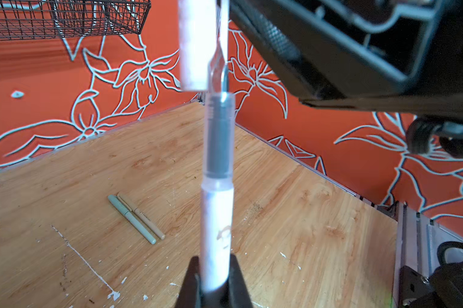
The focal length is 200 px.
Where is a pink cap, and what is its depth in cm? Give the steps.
Location: (194, 33)
Opposite edges: (178, 34), (216, 33)
Span in the image = sqrt((216 - 178)^2 + (34 - 33)^2) = 38 px
Real span ≈ 1.3 cm
Depth = focal length * real span / span in the image = 200 * 1.3 / 38 = 6.8 cm
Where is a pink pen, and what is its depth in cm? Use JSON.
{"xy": [217, 227], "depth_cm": 7.1}
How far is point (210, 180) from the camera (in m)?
0.070
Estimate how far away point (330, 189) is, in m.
0.558
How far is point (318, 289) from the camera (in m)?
0.359
